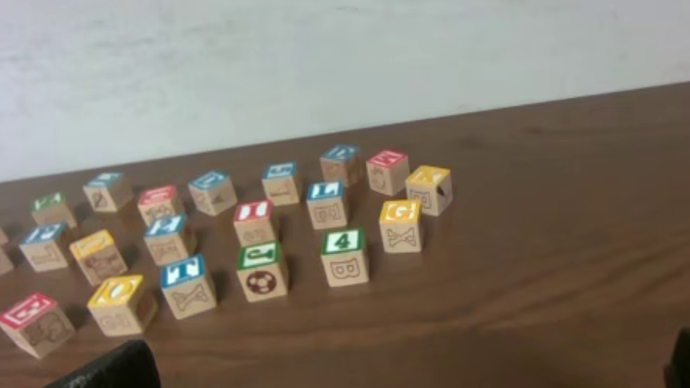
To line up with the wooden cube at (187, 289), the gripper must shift left.
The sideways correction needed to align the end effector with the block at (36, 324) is 251 mm left.
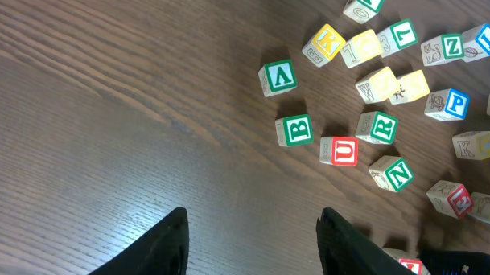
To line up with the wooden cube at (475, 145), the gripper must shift right.
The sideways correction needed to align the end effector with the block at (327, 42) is 81 mm right.
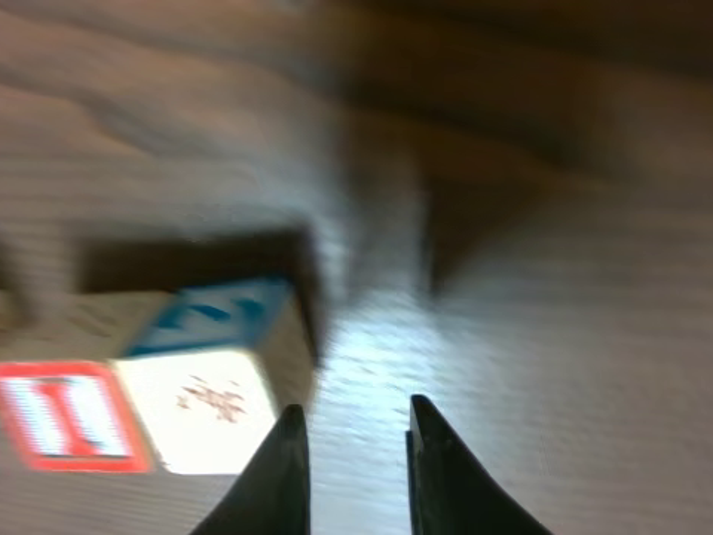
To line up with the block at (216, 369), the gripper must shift left.
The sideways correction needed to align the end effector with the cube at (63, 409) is 59 mm left.
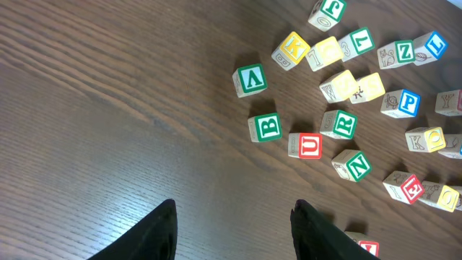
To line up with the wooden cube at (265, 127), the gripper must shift right.
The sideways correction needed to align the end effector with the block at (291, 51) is 70 mm right.
